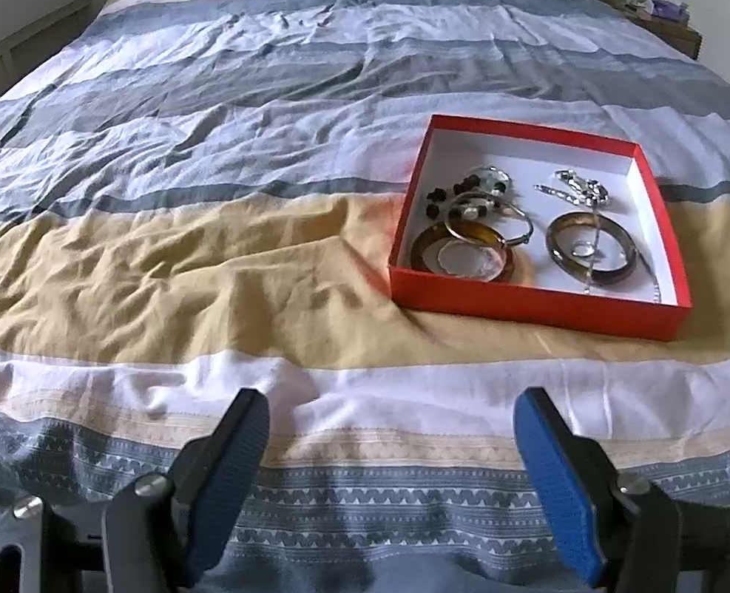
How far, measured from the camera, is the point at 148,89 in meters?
0.606

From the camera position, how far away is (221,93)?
1.817 feet

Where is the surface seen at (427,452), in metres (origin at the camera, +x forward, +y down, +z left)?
(0.217, 0.079, -0.030)

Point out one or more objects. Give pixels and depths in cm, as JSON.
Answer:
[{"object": "striped bedspread", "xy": [176, 249], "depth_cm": 33.5}, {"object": "red jewelry box", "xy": [535, 307], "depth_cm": 26.6}]

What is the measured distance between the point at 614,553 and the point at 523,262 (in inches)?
11.07

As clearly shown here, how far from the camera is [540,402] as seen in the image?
3.99 inches

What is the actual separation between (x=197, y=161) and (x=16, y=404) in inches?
11.74

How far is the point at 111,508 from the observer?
0.065 m

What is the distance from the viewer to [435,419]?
233 mm

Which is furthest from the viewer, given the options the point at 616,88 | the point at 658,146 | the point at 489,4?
the point at 489,4

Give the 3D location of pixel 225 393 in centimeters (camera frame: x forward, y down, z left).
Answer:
(24.4, 5.5, 7.8)

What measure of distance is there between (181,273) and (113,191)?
18.2 centimetres

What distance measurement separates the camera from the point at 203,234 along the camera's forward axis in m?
0.342

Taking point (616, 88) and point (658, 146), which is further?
point (616, 88)

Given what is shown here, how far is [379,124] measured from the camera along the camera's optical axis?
0.466 meters

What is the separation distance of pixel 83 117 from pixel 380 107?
465mm

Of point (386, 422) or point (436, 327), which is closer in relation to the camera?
point (386, 422)

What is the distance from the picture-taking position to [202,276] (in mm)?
312
